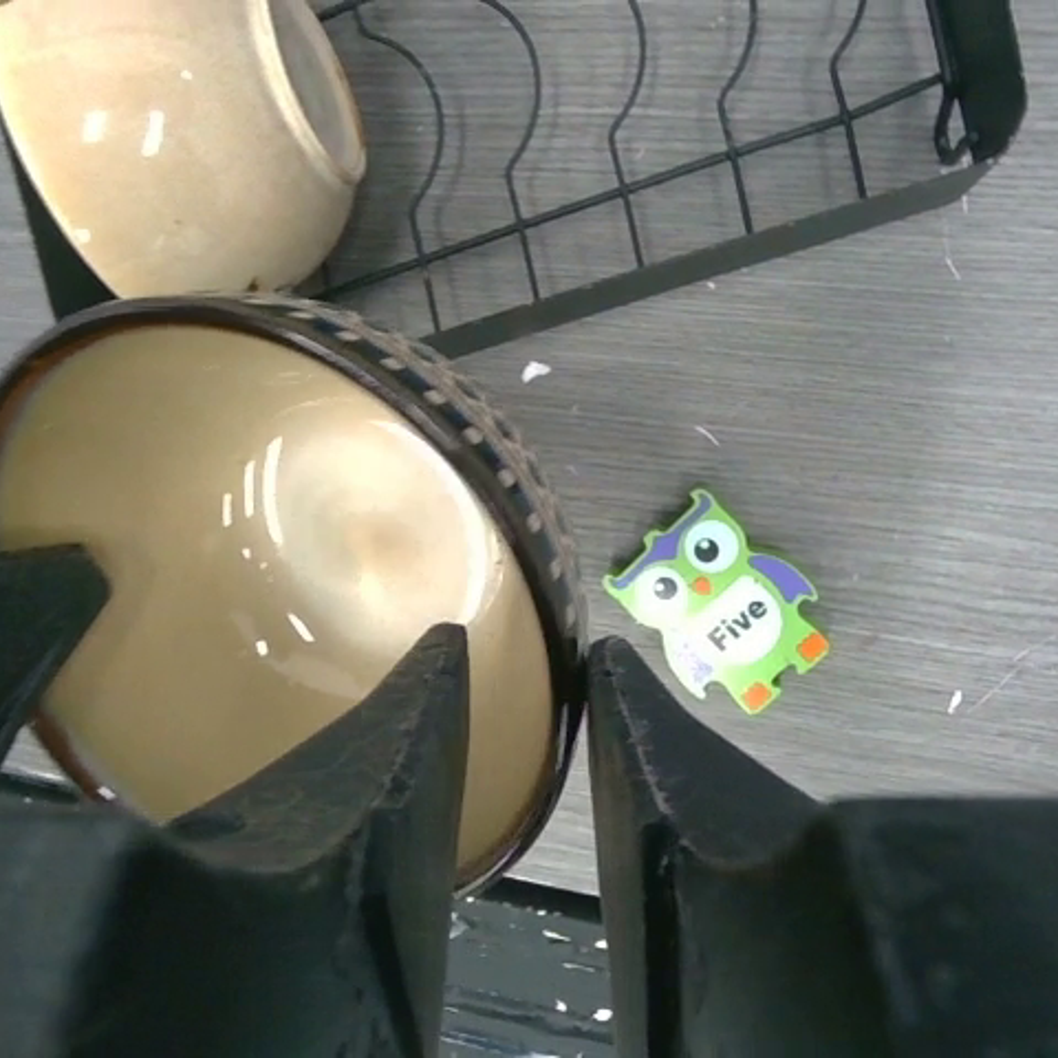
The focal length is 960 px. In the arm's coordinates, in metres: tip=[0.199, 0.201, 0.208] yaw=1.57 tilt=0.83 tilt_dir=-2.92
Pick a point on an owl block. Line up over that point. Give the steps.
Owl block: pixel (715, 594)
Spot straight below the gripper: (541, 644)
Gap right in the image ≈ 0.019 m
Gap up in the image ≈ -0.012 m (measured parallel to the ground, though from here the point appears above the landing spot)
Image right, in the arm's axes = (cos(yaw), sin(yaw)) = (cos(1.57), sin(1.57)) = (0.001, 1.000)
Image up, in the arm's axes = (-sin(yaw), cos(yaw)) = (-1.000, 0.001)
Move = gap right × image right + gap up × image up = 0.019 × (0.001, 1.000) + (-0.012) × (-1.000, 0.001) = (0.012, 0.019) m
New position = tip + move = (0.199, 0.201) + (0.012, 0.019) = (0.211, 0.220) m
Distance to move = √(0.012² + 0.019²) = 0.022 m
Lined up already (within 0.02 m)? 0.022 ≥ 0.02, so no
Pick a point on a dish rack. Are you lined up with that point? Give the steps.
Dish rack: pixel (598, 175)
Spot straight below the gripper: (541, 644)
Gap right in the image ≈ -0.020 m (measured parallel to the ground, though from here the point appears right of the landing spot)
Gap up in the image ≈ 0.129 m
Image right, in the arm's axes = (cos(yaw), sin(yaw)) = (cos(1.57), sin(1.57)) = (0.001, 1.000)
Image up, in the arm's axes = (-sin(yaw), cos(yaw)) = (-1.000, 0.001)
Move = gap right × image right + gap up × image up = -0.020 × (0.001, 1.000) + 0.129 × (-1.000, 0.001) = (-0.129, -0.020) m
New position = tip + move = (0.199, 0.201) + (-0.129, -0.020) = (0.070, 0.181) m
Distance to move = √((-0.129)² + (-0.020)²) = 0.131 m
Lined up (within 0.02 m)? 0.131 ≥ 0.02, so no
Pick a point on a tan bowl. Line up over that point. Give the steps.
Tan bowl: pixel (175, 100)
Spot straight below the gripper: (541, 644)
Gap right in the image ≈ -0.110 m
Gap up in the image ≈ 0.123 m
Image right, in the arm's axes = (cos(yaw), sin(yaw)) = (cos(1.57), sin(1.57)) = (0.001, 1.000)
Image up, in the arm's axes = (-sin(yaw), cos(yaw)) = (-1.000, 0.001)
Move = gap right × image right + gap up × image up = -0.110 × (0.001, 1.000) + 0.123 × (-1.000, 0.001) = (-0.123, -0.110) m
New position = tip + move = (0.199, 0.201) + (-0.123, -0.110) = (0.076, 0.091) m
Distance to move = √((-0.123)² + (-0.110)²) = 0.165 m
Lined up already (within 0.02 m)? 0.165 ≥ 0.02, so no
